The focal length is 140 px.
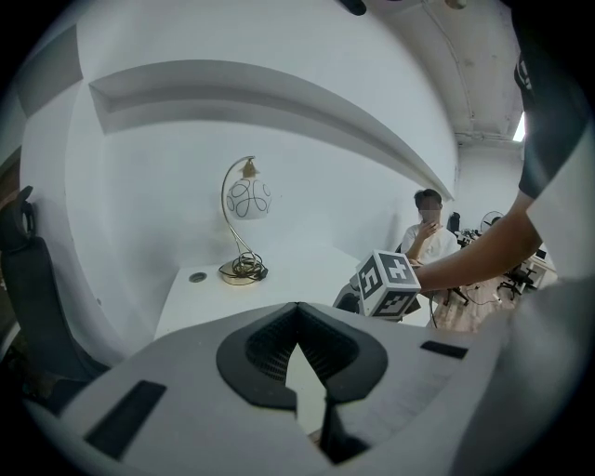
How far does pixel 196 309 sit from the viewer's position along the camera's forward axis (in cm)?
31.8

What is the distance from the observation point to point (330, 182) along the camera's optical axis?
2.249 feet

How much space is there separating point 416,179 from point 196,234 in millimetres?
1831

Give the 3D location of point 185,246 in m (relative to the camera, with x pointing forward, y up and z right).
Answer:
(0.477, -0.045, -0.449)

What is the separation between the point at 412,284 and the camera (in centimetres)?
15.1

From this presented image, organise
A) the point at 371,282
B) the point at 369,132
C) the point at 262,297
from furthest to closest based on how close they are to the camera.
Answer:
the point at 369,132, the point at 262,297, the point at 371,282

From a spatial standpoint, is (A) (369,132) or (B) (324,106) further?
(A) (369,132)

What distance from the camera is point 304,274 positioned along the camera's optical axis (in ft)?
1.751

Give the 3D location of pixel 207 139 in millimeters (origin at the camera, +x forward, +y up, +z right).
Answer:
(395, 344, -320)

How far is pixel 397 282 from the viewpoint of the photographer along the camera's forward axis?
0.154 meters

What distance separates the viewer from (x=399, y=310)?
165 mm

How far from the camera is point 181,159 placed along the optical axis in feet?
1.236

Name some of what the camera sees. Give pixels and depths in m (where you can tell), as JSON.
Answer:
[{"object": "white globe", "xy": [248, 197], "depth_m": 0.351}, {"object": "seated person", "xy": [429, 233]}]

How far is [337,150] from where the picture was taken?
2.102 ft

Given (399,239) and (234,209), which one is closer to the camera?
(234,209)

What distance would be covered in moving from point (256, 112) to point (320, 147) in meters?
0.321

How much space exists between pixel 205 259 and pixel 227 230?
0.532ft

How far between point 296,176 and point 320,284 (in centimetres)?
46.4
